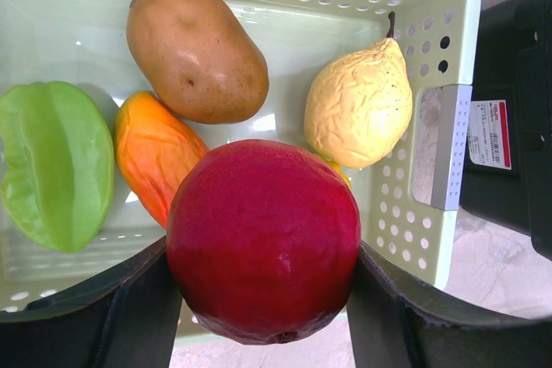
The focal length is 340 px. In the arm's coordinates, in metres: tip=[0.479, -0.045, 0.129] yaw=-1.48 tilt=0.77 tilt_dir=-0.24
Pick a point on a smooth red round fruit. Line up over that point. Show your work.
Smooth red round fruit: at (263, 228)
Where the gripper would land: (266, 238)
Offset right in the image ~ -0.013 m
Offset up in the image ~ 0.017 m
Image right, in the arm's axes = (cos(yaw), sin(yaw)) = (cos(-1.48), sin(-1.48)) = (0.091, -0.996)
Image up, in the arm's axes = (-sin(yaw), cos(yaw)) = (0.996, 0.091)
Move = offset right * image right + offset up * image up = -0.013 * (0.091, -0.996) + 0.017 * (0.996, 0.091) = (0.016, 0.014) m
Target = tip + move = (0.479, -0.045) + (0.016, 0.014) = (0.495, -0.031) m
Distance to move = sqrt(0.016**2 + 0.014**2) = 0.021 m
Lined up already (within 0.02 m)? 0.021 >= 0.02, so no
